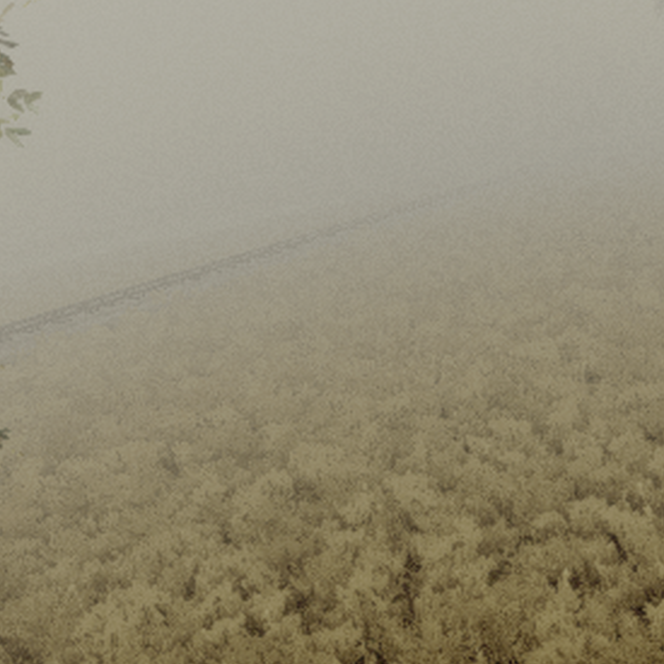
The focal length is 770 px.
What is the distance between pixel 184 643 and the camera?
905 cm

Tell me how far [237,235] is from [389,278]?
90.5 feet

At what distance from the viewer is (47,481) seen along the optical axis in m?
14.2

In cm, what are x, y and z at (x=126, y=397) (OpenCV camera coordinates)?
(-439, 138, 1795)

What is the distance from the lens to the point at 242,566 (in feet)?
32.8

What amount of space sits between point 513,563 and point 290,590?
8.34 ft

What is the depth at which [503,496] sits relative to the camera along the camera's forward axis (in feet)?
33.1

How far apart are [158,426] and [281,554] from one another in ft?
22.2

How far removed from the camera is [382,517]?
9.79 m

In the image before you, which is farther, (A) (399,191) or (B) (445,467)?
(A) (399,191)

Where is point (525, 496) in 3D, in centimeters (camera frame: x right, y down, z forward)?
(248, 207, 966)

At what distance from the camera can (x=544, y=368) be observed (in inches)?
553

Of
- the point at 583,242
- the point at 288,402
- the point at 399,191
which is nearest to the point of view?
the point at 288,402

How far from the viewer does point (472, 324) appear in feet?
63.5

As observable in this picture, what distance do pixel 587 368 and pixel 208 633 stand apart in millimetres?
9014

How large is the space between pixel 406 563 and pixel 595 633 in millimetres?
2764

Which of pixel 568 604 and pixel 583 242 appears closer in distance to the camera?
pixel 568 604

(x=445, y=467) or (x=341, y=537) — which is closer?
(x=341, y=537)

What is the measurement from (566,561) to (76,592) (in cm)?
599

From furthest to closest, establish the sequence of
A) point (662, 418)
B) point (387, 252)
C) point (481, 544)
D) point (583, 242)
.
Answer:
point (387, 252) > point (583, 242) > point (662, 418) > point (481, 544)

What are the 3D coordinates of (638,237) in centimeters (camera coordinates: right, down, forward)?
(1054, -323, 2514)
